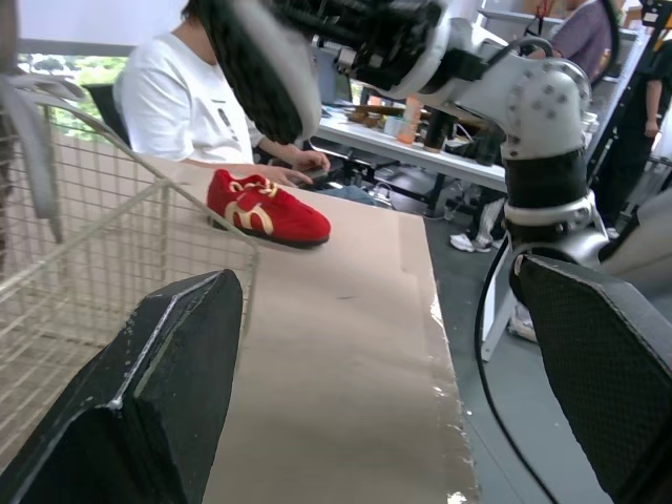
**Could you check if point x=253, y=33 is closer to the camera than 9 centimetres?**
no

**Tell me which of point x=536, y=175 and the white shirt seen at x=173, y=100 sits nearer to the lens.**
point x=536, y=175

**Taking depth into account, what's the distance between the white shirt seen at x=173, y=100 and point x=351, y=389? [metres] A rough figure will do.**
~0.80 metres

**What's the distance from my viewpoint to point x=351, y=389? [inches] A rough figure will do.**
~13 inches

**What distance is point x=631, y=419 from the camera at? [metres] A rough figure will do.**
~0.06 metres

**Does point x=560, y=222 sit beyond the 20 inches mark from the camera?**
no

